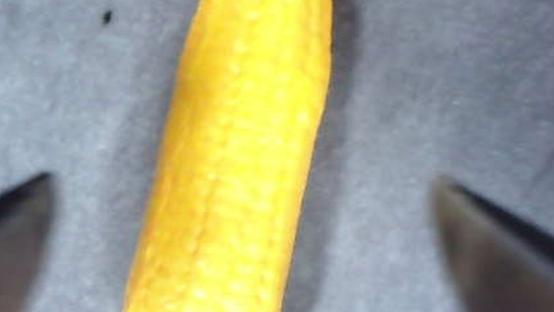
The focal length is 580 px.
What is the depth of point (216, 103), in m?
0.145
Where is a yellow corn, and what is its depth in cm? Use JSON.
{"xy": [206, 290], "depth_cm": 13.9}
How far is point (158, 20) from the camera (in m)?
0.177
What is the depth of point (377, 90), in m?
0.173
